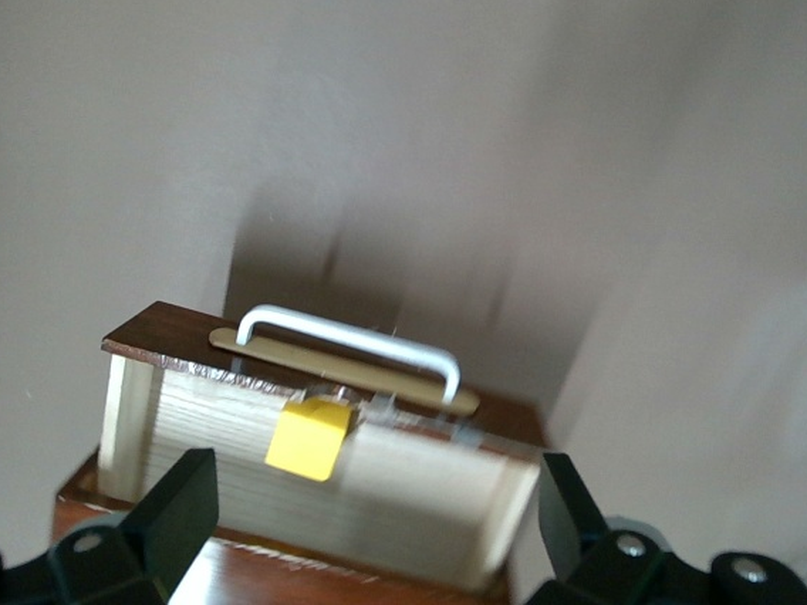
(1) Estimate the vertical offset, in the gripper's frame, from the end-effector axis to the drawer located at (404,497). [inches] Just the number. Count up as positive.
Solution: -6.9
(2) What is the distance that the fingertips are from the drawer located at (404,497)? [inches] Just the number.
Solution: 13.4
